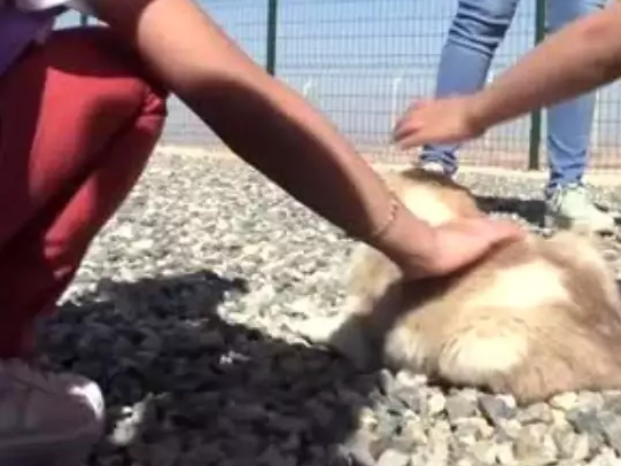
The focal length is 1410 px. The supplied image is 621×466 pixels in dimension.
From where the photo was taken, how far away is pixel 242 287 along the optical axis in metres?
3.54

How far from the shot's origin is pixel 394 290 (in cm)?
245

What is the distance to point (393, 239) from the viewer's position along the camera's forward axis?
2132 millimetres

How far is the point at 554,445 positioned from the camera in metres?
2.01

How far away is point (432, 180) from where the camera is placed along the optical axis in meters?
2.56

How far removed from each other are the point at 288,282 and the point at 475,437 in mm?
1634

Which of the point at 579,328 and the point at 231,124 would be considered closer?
the point at 231,124

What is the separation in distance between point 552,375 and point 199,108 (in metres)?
0.74

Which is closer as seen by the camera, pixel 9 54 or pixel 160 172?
pixel 9 54

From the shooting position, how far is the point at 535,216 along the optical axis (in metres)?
5.27

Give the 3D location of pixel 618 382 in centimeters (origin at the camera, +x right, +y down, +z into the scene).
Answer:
(50, 24, 226)

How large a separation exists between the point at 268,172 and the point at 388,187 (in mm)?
307

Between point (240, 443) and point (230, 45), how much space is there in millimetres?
566

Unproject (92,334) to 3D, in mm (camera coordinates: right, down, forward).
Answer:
(-409, 191, 2727)

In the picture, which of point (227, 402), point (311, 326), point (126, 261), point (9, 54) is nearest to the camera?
point (9, 54)

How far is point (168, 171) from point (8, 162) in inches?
296

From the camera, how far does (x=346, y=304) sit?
8.83ft

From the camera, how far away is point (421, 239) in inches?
87.1

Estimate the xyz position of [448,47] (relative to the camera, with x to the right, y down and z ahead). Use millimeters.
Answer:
(434, -586, 4444)

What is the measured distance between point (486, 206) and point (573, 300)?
131 inches

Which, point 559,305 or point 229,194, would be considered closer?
point 559,305

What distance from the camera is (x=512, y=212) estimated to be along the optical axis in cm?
541

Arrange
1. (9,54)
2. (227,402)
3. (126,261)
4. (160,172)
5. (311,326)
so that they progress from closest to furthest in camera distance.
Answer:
1. (9,54)
2. (227,402)
3. (311,326)
4. (126,261)
5. (160,172)
